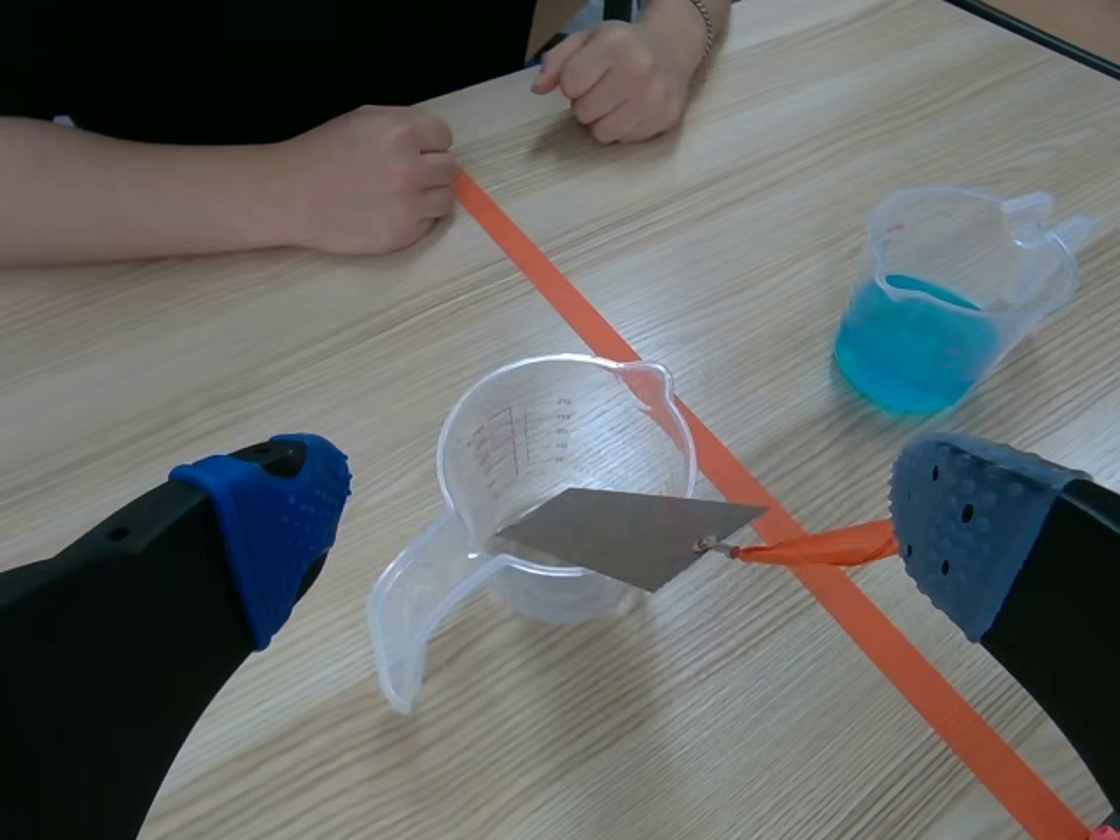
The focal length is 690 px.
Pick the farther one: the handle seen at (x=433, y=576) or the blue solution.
The blue solution
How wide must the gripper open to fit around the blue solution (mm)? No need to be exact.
About 71 mm
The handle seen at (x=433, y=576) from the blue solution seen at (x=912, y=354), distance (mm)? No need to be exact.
About 246 mm
